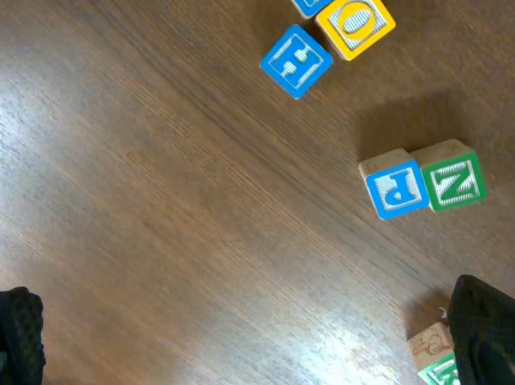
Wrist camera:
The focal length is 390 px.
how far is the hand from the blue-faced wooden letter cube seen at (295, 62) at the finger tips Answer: Measured at the fingertips, my distance to the blue-faced wooden letter cube seen at (295, 62) is 0.156 m.
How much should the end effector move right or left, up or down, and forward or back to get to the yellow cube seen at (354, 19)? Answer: Relative to the jaws and in their own frame, the yellow cube seen at (354, 19) is 0.064 m right, 0.053 m up and 0.148 m forward.
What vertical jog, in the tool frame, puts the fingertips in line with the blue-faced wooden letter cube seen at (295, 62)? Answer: The TCP, moving up or down in the gripper's own frame to center on the blue-faced wooden letter cube seen at (295, 62), needs to go 0.030 m up.
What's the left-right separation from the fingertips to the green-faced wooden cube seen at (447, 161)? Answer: Measured sideways from the fingers, the position of the green-faced wooden cube seen at (447, 161) is 0.120 m right.
